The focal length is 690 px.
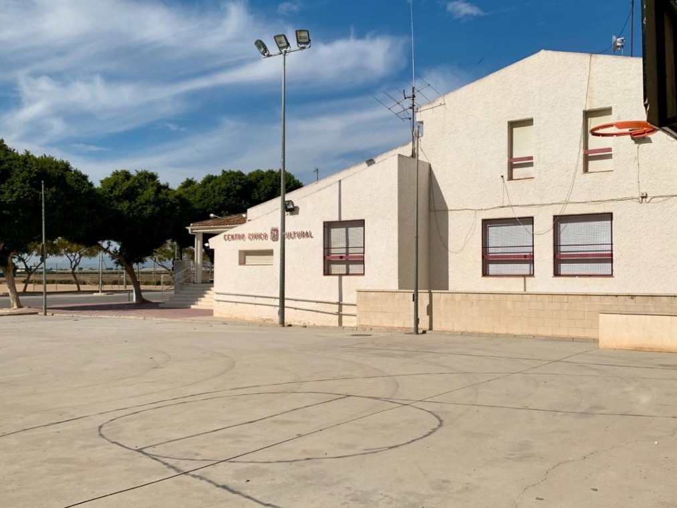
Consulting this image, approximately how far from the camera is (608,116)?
21196 mm

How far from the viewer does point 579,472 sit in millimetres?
5963

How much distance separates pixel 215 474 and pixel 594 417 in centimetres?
473

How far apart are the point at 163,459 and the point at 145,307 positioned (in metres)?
33.3

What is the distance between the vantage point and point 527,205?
22.5 m

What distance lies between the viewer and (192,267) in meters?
41.7

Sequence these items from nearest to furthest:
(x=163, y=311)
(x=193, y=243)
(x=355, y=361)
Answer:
(x=355, y=361)
(x=163, y=311)
(x=193, y=243)

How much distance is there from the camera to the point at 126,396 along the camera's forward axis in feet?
33.1

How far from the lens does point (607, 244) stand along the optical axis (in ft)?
69.1

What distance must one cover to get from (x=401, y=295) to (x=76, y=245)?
47347mm

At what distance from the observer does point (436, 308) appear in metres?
21.1

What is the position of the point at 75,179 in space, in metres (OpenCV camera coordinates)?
(-14.32, -4.08, 38.07)

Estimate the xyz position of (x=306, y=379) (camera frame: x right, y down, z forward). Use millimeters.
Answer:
(-528, 2084, 11446)

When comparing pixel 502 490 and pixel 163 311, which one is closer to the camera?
pixel 502 490

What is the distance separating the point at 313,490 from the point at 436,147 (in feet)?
66.8

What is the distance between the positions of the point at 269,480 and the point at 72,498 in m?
1.54

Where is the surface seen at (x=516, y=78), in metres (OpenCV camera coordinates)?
(6.00, -5.88, 22.85)

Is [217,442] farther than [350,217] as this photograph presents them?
No

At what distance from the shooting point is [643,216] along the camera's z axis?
66.5 feet

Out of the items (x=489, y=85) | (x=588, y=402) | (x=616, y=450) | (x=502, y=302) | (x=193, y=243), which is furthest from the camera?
(x=193, y=243)

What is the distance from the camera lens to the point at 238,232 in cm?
2919

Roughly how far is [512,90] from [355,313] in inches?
369

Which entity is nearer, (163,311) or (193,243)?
(163,311)
